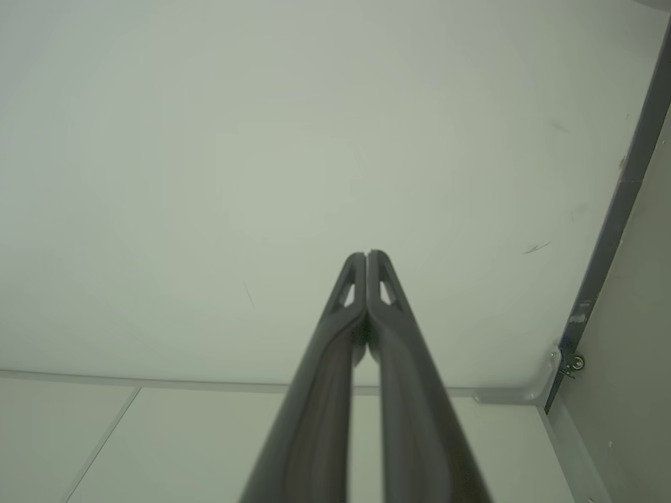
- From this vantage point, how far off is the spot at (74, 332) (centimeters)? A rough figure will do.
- About 106 cm.
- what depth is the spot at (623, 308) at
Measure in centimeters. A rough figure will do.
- Around 74 cm.
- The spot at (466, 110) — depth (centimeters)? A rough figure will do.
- Roughly 67 cm.
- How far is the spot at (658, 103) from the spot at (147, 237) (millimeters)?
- Straight line: 1119 mm.
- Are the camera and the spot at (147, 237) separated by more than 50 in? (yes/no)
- No.
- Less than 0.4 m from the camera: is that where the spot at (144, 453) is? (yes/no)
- No.
